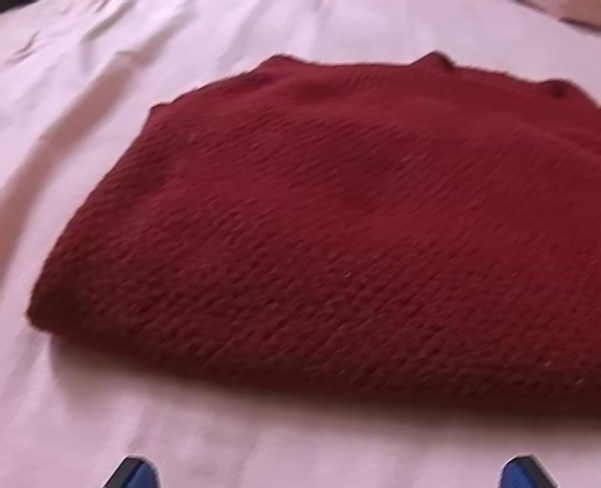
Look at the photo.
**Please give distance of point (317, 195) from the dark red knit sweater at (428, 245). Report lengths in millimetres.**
About 61 mm.

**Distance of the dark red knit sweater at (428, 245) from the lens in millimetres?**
About 206 mm.

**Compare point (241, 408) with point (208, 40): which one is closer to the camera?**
Point (241, 408).

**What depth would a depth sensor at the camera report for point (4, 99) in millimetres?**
About 385 mm.

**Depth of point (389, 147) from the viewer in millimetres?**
About 266 mm.

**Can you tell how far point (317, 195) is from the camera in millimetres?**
About 233 mm.

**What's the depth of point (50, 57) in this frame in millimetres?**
About 448 mm.

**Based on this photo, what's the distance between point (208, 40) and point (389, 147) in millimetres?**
About 289 mm.

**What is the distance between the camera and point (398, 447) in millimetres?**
About 168 mm.

